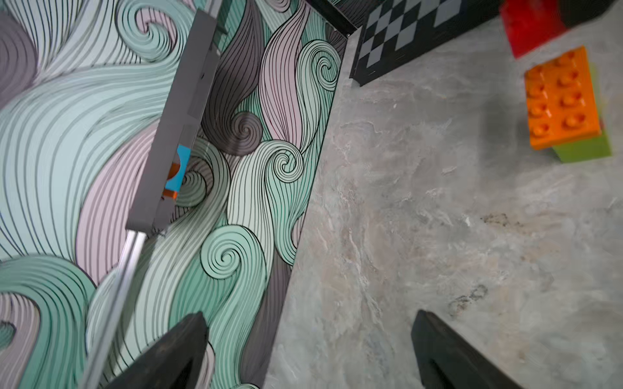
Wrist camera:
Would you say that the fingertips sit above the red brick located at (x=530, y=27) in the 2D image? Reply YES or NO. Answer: NO.
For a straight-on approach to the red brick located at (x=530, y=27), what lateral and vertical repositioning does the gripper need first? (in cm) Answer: Right 13.6 centimeters / up 11.5 centimeters.
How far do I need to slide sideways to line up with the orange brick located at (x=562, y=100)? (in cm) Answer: Right 18.2 centimeters.
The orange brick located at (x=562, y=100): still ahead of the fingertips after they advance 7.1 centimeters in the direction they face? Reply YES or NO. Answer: YES.
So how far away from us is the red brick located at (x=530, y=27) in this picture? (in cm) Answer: 13.3 centimeters.
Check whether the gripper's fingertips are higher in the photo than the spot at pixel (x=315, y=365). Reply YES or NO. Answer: YES.
